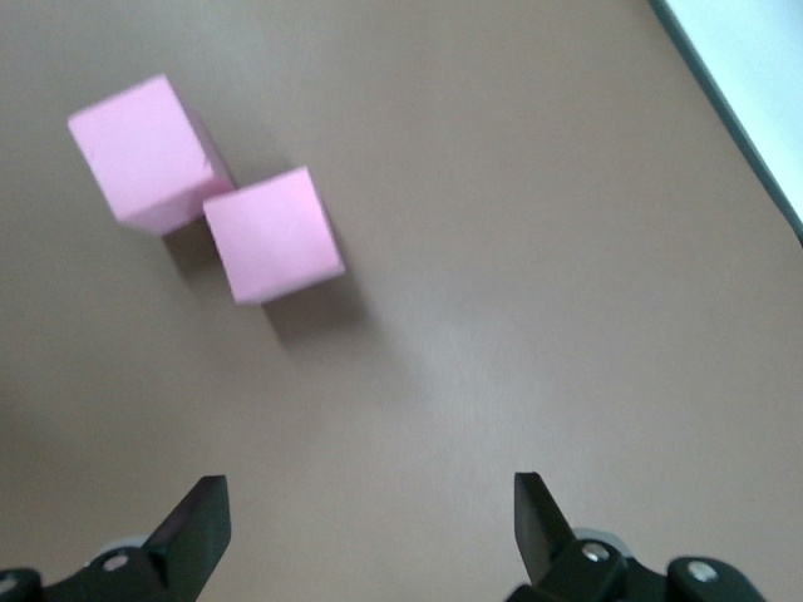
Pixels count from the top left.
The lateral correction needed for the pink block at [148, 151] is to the left.
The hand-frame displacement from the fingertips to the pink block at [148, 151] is 130 mm to the left, 131 mm up and 121 mm forward.
